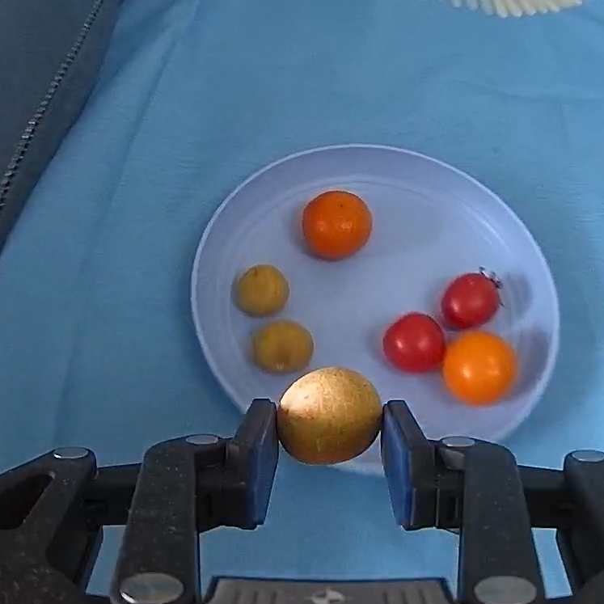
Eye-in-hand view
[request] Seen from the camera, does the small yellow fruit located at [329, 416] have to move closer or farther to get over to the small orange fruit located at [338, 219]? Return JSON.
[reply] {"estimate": "farther"}
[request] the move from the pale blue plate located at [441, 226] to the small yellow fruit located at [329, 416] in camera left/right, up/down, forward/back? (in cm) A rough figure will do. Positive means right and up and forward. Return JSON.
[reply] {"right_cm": -6, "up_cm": -6, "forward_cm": -21}
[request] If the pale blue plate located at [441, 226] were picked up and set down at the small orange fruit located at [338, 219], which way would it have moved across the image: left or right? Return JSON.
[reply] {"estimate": "left"}
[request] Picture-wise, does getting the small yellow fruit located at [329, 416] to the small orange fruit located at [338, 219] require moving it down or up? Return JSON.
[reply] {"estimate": "up"}
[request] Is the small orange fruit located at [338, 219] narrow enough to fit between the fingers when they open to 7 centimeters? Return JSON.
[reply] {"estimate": true}
